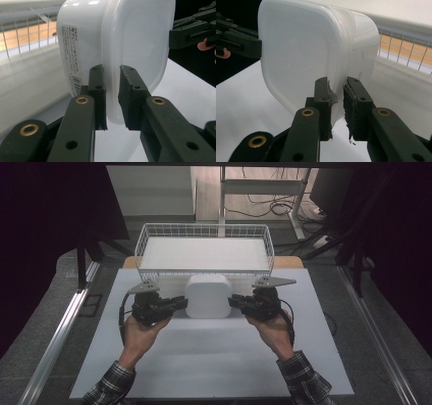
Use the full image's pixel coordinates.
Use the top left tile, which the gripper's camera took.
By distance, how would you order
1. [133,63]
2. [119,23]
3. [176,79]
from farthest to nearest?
[176,79] → [133,63] → [119,23]

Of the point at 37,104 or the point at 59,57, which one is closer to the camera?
the point at 37,104

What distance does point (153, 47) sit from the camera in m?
0.18

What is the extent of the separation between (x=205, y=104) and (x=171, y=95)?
106mm

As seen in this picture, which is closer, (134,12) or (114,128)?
(134,12)

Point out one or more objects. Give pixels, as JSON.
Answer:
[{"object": "printed label", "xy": [71, 57]}]

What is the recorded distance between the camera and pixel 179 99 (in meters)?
0.42

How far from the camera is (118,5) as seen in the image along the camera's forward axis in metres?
0.11

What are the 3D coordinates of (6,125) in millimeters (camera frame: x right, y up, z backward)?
(-160, -70, -231)

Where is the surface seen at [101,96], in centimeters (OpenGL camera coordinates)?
(-0.3, -0.9, -8.4)

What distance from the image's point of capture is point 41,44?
1.300ft

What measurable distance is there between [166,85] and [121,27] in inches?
14.62

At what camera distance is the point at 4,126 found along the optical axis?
9.04 inches

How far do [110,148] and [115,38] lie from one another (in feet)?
0.72

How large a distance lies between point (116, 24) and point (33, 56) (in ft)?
0.98

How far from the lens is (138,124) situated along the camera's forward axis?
89 mm

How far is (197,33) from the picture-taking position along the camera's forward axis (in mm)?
174

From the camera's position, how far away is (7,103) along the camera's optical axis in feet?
0.83
